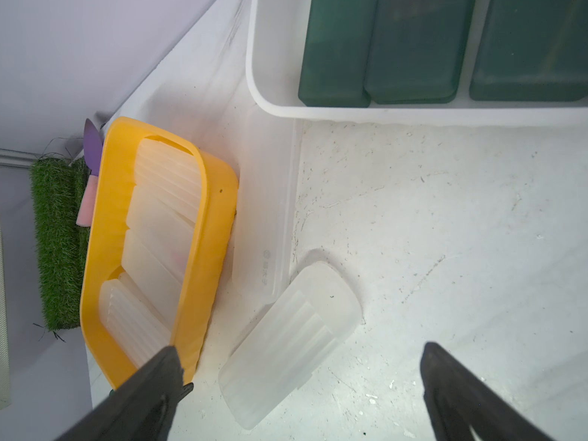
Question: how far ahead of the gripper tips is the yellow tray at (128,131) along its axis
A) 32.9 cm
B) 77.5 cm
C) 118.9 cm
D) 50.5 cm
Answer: A)

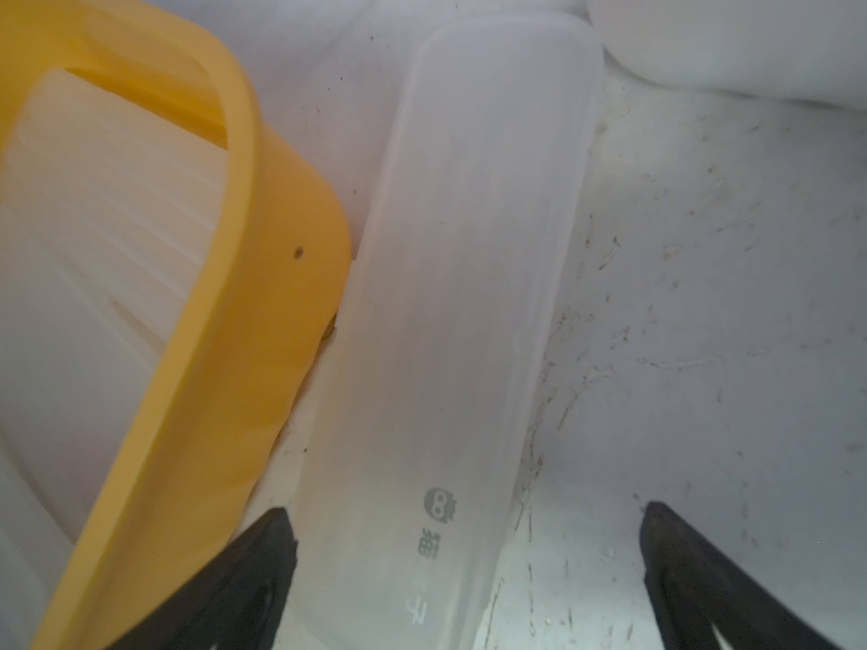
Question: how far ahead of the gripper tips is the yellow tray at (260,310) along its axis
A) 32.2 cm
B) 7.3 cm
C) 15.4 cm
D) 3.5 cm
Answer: D)

